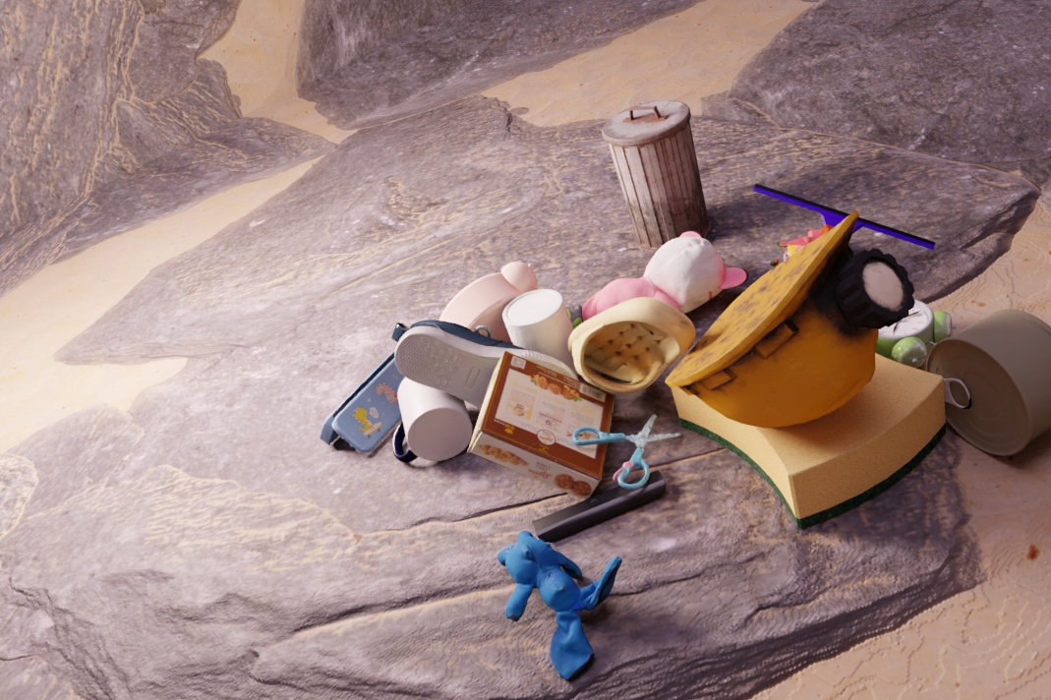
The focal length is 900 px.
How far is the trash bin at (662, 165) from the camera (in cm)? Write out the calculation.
Edge pixels: (641, 104), (677, 236)
True size across the line of sight ≈ 20.6 cm
Size in pixels = √((677 − 641)² + (236 − 104)²) = 137 px
Distance from the camera = focal length × true size / size in pixels = 900 × 20.6 / 137 = 135.3 cm
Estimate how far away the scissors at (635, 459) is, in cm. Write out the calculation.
Edge pixels: (576, 428), (647, 483)
True size across the line of sight ≈ 9.9 cm
Size in pixels = √((647 − 576)² + (483 − 428)²) = 90 px
Distance from the camera = focal length × true size / size in pixels = 900 × 9.9 / 90 = 99.0 cm
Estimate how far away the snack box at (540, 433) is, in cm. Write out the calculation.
Edge pixels: (480, 406), (605, 454)
True size across the line of sight ≈ 15.1 cm
Size in pixels = √((605 − 480)² + (454 − 406)²) = 134 px
Distance from the camera = focal length × true size / size in pixels = 900 × 15.1 / 134 = 101.4 cm
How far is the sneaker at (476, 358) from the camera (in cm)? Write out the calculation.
Edge pixels: (413, 324), (573, 378)
True size across the line of sight ≈ 20.8 cm
Size in pixels = √((573 − 413)² + (378 − 324)²) = 169 px
Distance from the camera = focal length × true size / size in pixels = 900 × 20.8 / 169 = 110.8 cm
